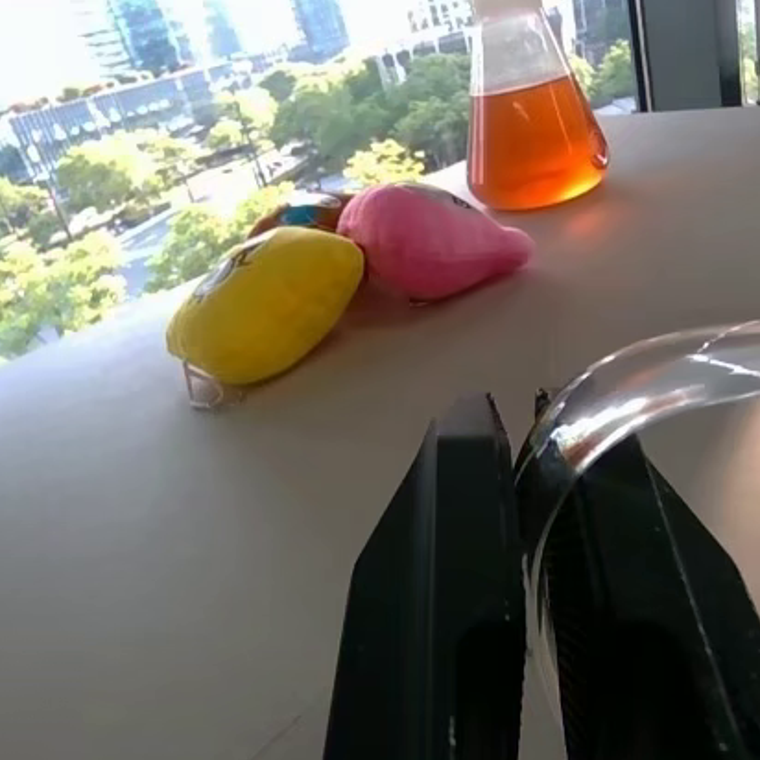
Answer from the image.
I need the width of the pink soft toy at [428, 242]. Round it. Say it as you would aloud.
Five centimetres.
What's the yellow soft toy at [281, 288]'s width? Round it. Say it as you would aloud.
Six centimetres.
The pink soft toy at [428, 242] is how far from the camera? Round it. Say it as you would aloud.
Thirty-five centimetres.
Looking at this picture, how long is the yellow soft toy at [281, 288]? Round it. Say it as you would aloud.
Eight centimetres.
